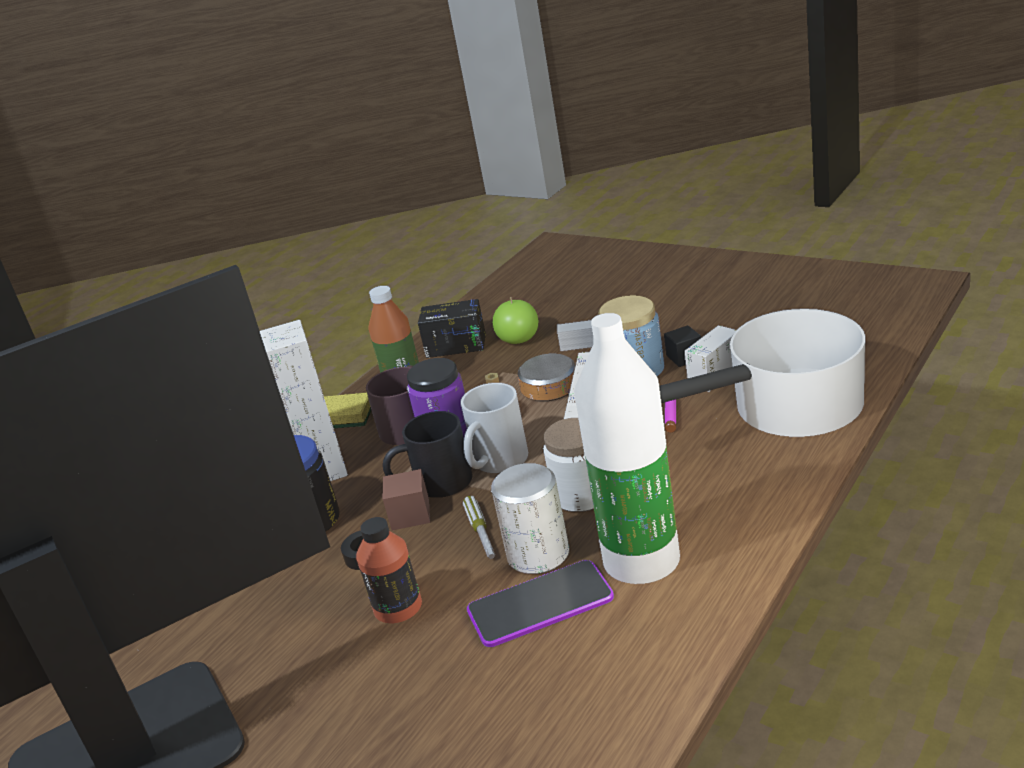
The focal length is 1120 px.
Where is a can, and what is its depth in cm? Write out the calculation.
Position in the image: (530, 518)
Edges: (519, 464), (541, 572)
Apparent size = √((541 - 519)² + (572 - 464)²) = 110 px
Real size ≈ 12.6 cm
Distance from the camera = focal length × real size / apparent size = 1120 × 12.6 / 110 = 128.3 cm
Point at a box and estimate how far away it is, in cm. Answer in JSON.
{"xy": [710, 352], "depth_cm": 153.3}
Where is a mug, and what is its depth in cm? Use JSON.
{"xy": [493, 430], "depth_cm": 143.9}
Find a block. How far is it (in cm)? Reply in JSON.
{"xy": [575, 335], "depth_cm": 171.5}
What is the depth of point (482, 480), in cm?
146.5
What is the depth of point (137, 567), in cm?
107.7
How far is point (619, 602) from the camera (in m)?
1.223
